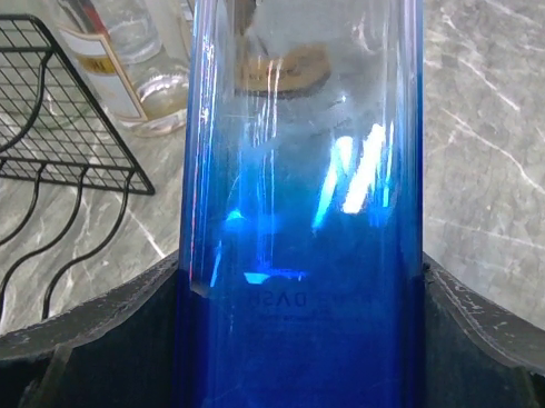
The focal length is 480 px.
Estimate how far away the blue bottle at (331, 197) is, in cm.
12.0
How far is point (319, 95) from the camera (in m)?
0.121
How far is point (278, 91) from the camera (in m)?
0.121
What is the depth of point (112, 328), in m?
0.081
